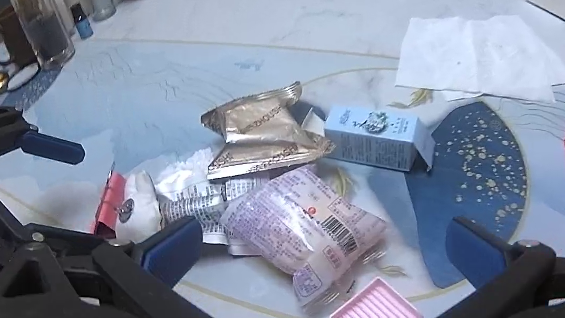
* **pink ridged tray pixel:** x=377, y=311
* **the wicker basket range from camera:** can't see any wicker basket
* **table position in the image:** x=281, y=6
